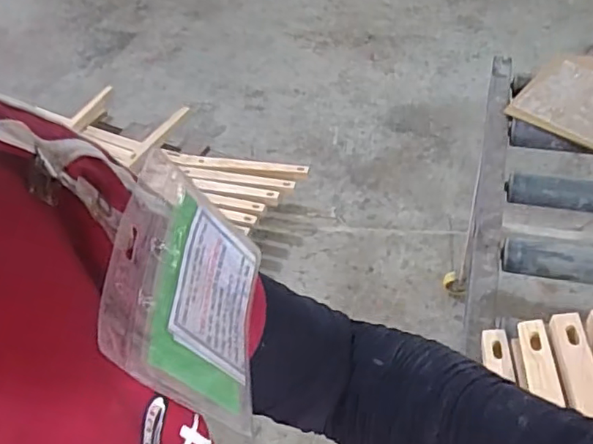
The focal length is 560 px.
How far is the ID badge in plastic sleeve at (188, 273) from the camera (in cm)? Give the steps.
Opposite edges: (150, 151), (248, 433)
Actual span: about 12.6 cm
Span in pixels = sqrt((248 - 150)^2 + (433 - 151)^2) = 299 px
Distance from the camera = focal length * actual span / span in pixels = 560 * 12.6 / 299 = 23.6 cm
